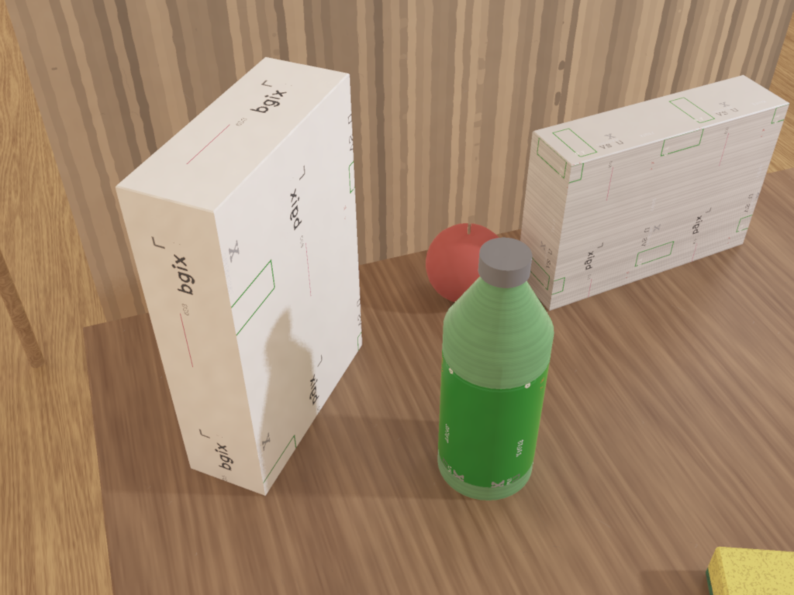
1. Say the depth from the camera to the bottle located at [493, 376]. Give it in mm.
About 513 mm.
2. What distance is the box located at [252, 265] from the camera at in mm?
It's 491 mm away.
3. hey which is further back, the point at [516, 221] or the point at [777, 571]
The point at [516, 221], by depth.
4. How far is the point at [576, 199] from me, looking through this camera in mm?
Depth: 665 mm.
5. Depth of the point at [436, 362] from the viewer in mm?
I'd estimate 693 mm.
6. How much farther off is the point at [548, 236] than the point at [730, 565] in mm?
Estimated 176 mm.
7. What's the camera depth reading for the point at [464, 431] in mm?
That's 555 mm.
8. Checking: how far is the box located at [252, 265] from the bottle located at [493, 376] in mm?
Just about 156 mm.
